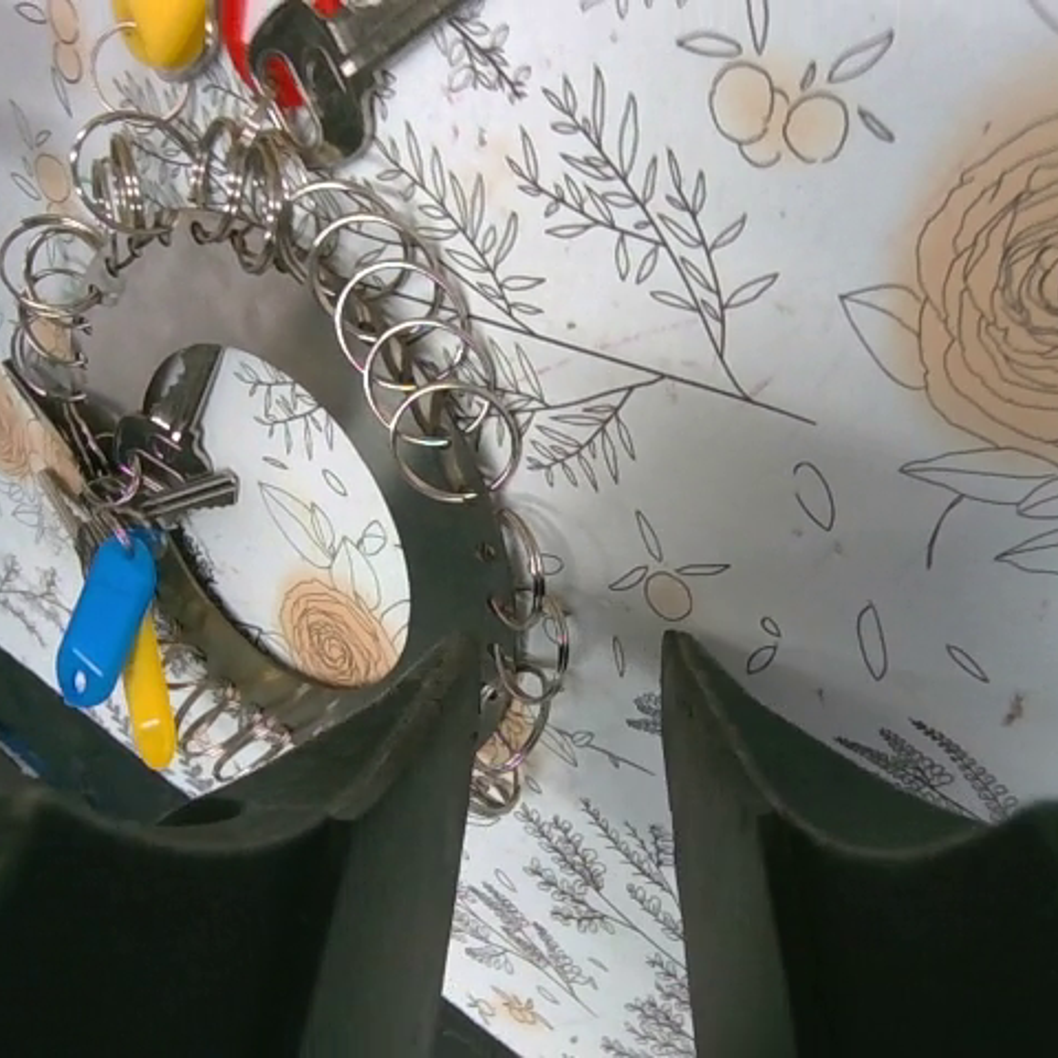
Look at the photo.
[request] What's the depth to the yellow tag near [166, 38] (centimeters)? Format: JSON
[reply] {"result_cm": 15.3}
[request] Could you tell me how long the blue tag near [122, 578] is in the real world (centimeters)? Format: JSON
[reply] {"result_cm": 5.0}
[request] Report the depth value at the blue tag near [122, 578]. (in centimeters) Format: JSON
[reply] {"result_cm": 22.2}
